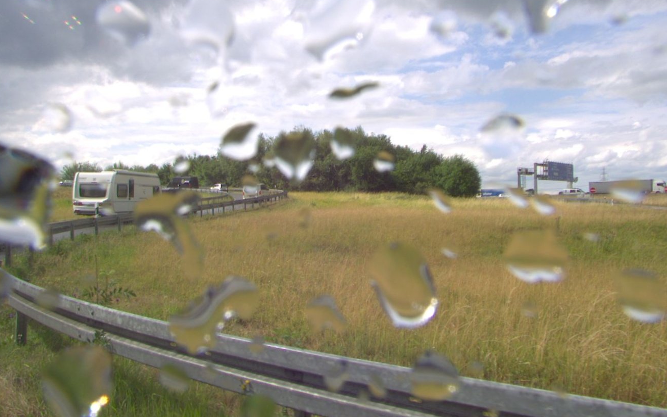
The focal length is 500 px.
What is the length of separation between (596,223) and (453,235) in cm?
934

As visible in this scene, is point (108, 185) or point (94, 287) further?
point (108, 185)

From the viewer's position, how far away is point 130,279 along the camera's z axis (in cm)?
977

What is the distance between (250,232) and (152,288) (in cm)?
1188

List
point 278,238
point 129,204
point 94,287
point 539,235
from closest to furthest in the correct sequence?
1. point 94,287
2. point 278,238
3. point 539,235
4. point 129,204

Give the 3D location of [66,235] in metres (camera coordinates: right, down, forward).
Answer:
(-8.90, 0.85, 16.12)

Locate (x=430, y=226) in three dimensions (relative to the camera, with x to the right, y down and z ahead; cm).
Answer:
(479, 87, 2535)

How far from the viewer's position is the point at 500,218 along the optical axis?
93.7 feet

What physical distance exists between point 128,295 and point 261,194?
4100 cm

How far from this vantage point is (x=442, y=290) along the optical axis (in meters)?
10.5

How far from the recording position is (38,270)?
33.2ft

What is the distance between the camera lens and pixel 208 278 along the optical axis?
995 cm

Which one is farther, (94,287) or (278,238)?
(278,238)

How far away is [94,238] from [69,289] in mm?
6957

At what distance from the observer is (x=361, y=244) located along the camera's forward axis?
66.4 feet

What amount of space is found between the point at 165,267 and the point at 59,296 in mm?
2939

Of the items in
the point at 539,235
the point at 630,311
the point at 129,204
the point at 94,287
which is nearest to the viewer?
the point at 630,311

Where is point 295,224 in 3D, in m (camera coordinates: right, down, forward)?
(-2.03, 0.80, 26.26)

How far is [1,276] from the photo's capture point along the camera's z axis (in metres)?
5.37

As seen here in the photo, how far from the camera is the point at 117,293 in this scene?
8.41 meters

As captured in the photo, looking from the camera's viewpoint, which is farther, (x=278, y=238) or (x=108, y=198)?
(x=108, y=198)

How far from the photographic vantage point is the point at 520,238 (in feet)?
75.0

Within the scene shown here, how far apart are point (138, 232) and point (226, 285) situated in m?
11.9
